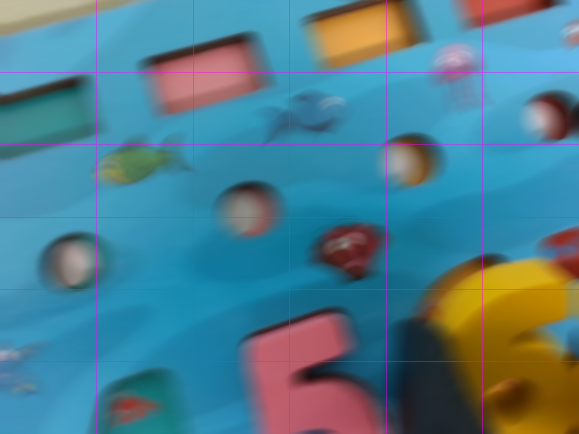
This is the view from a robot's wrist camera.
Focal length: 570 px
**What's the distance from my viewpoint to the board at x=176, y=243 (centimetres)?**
~12.8 centimeters

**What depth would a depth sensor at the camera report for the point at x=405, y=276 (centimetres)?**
~13.3 centimeters

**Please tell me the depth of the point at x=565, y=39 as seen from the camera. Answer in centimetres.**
~14.6 centimeters

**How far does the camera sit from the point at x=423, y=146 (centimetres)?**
~14.1 centimeters

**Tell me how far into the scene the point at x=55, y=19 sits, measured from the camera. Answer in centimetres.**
~14.0 centimeters

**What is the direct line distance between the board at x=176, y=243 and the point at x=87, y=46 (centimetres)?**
~5.1 centimeters

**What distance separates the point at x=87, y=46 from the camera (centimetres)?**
~13.3 centimeters

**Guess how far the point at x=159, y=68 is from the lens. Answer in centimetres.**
~13.7 centimeters

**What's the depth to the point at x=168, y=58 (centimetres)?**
~13.7 centimeters

